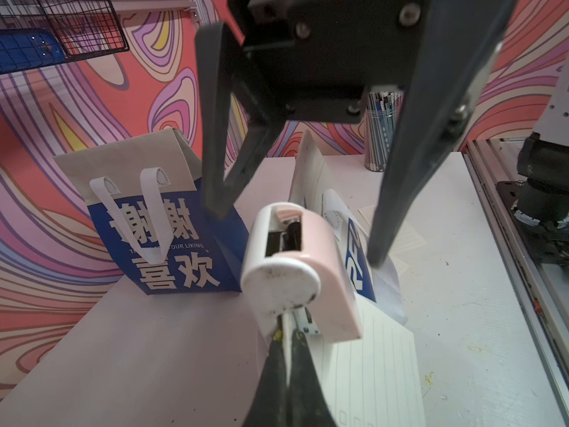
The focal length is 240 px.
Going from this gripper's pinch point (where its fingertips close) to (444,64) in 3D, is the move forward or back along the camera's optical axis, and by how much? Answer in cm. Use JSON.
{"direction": "back", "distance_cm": 2.7}

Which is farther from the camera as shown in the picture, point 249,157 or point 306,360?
point 249,157

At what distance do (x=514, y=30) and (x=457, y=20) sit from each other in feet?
2.30

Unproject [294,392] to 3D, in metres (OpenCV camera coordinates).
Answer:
(0.003, 0.046, 0.067)

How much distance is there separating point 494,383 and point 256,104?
1.204ft

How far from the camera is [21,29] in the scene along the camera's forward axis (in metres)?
0.28

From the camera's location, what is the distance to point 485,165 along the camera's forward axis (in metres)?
0.56

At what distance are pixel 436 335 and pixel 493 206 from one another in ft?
1.01

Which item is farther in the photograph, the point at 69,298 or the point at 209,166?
the point at 69,298

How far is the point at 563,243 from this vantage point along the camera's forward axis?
0.36 metres

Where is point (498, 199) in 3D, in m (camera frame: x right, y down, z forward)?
(0.420, -0.027, 0.467)

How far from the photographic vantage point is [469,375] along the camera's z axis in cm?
27.6

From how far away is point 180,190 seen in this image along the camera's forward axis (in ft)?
1.06

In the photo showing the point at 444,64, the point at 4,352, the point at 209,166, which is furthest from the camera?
the point at 4,352

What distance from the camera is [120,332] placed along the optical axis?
0.42 metres

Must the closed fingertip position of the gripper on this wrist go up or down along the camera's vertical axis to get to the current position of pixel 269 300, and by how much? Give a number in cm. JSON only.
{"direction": "up", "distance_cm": 1.9}

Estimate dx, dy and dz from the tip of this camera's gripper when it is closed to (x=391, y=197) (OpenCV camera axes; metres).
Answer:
(0.036, -0.054, -0.016)

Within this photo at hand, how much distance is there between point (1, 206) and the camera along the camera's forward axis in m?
0.38

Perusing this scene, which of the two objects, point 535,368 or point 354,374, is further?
point 535,368

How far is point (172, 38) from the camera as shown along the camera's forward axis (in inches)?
25.19

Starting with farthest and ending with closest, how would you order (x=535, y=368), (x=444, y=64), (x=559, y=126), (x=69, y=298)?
(x=69, y=298) → (x=559, y=126) → (x=535, y=368) → (x=444, y=64)

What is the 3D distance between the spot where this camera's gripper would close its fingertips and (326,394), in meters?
0.04

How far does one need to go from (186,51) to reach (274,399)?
32.96 inches

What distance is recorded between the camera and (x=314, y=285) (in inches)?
3.40

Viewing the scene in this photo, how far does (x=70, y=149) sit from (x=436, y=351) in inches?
26.84

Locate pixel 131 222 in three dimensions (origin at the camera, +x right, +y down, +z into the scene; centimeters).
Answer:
(-24.0, 1.3, 37.5)

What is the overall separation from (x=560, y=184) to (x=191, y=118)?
0.81 meters
